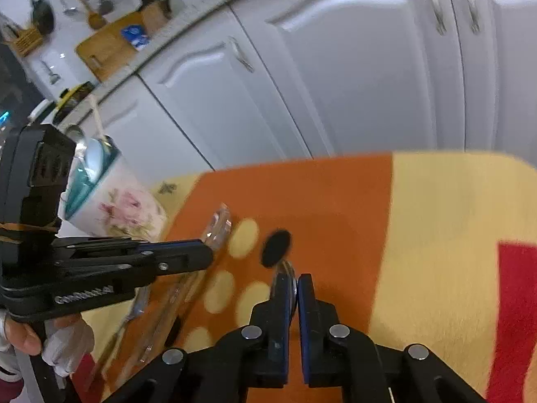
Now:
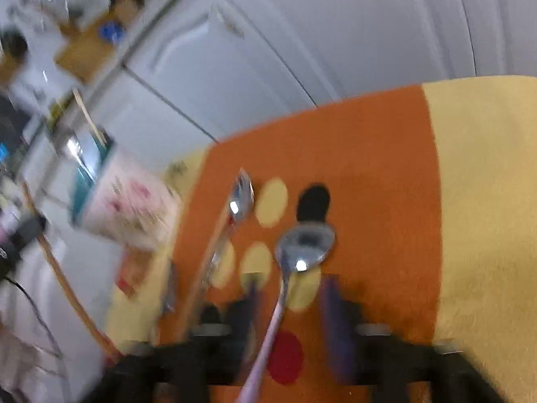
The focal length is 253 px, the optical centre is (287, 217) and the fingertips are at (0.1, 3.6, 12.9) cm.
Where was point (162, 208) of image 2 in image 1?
[149, 222]
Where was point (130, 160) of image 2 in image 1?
[128, 172]
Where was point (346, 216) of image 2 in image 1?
[300, 261]
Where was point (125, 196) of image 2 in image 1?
[119, 203]
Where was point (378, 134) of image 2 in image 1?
[344, 194]
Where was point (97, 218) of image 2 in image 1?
[90, 216]
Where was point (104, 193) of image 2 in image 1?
[100, 197]
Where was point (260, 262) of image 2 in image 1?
[224, 287]
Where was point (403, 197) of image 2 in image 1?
[352, 253]
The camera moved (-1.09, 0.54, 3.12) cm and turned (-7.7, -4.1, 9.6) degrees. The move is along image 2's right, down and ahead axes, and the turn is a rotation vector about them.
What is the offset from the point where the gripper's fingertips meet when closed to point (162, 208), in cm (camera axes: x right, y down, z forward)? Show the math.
In image 1: (149, 222)
Lens distortion: too large to triangulate
Estimated depth ≈ 26.9 cm
Right of the camera ≈ -14.5 cm
Down from the camera ≈ -1.0 cm
Offset = (right, down, depth) - fingertips = (-14.5, -1.0, 26.9) - (0.1, 3.6, 12.9) = (-14.6, -4.6, 14.0) cm
Between the fingers? no
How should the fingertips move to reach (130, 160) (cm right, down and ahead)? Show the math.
In image 1: (128, 172)
Lens distortion: too large to triangulate
Estimated depth ≈ 23.7 cm
Right of the camera ≈ -17.5 cm
Down from the camera ≈ -6.4 cm
Offset = (right, down, depth) - fingertips = (-17.5, -6.4, 23.7) - (0.1, 3.6, 12.9) = (-17.6, -10.0, 10.8) cm
Between the fingers? no
